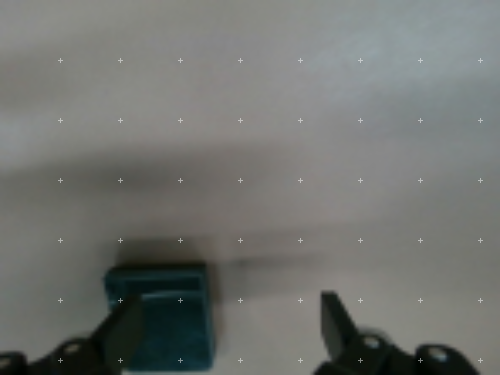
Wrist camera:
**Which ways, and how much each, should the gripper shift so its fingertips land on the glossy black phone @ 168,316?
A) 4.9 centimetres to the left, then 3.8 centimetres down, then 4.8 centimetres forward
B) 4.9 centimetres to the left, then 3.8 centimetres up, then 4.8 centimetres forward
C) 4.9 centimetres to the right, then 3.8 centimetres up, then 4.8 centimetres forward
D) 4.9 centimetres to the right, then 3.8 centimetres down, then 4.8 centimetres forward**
A

